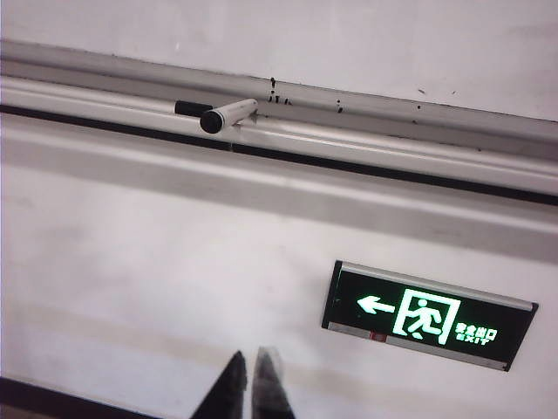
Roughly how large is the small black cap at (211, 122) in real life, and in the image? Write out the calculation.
Real span ≈ 1.5 cm
Edge pixels: (211, 111), (211, 133)
Span in pixels = 133 - 111 = 22 px
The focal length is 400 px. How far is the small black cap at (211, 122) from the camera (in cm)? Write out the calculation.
Distance = focal length × real span / span in pixels = 400 × 1.5 / 22 = 27.3 cm
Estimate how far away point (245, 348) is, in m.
0.508
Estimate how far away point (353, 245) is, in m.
0.425
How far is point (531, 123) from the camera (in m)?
0.346
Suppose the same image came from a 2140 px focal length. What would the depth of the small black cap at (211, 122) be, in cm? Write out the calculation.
Distance = focal length × real span / span in pixels = 2140 × 1.5 / 22 = 145.9 cm
